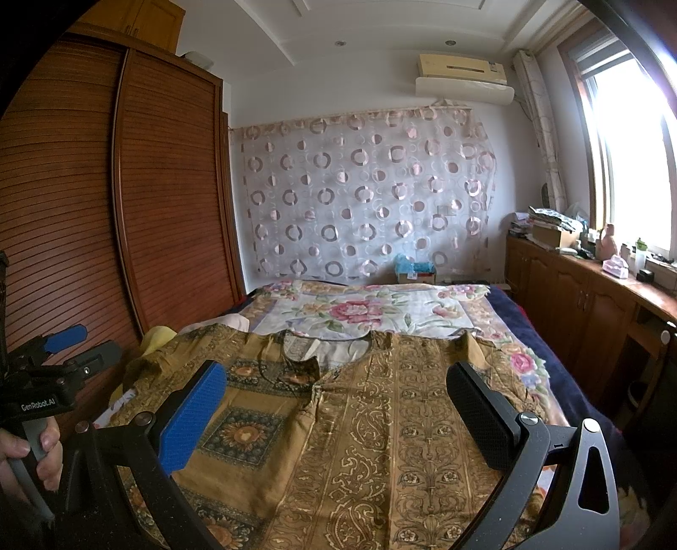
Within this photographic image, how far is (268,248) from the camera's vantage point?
231.3cm

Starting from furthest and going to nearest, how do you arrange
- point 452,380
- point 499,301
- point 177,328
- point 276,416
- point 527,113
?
point 527,113, point 499,301, point 177,328, point 276,416, point 452,380

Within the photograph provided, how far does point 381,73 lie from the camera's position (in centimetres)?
165.3

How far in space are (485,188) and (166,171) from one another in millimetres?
2186

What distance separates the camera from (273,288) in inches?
60.08

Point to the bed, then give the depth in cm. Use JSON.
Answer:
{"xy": [513, 325], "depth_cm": 96.7}

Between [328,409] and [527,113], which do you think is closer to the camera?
[328,409]

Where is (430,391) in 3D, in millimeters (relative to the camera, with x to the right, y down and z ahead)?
(135, 147, 345)

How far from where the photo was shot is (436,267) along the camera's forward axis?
82.33 inches

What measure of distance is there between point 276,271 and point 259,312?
117.1 cm

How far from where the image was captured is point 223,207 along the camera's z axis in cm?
131.0

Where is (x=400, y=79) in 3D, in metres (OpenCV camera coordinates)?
(0.532, -1.769, 1.641)

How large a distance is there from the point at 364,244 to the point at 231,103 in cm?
192.2

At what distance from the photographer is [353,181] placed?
6.575 ft

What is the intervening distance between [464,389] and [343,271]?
7.131 ft

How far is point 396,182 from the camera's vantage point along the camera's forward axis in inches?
76.71

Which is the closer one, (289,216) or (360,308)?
(360,308)

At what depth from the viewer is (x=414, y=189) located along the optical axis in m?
1.939
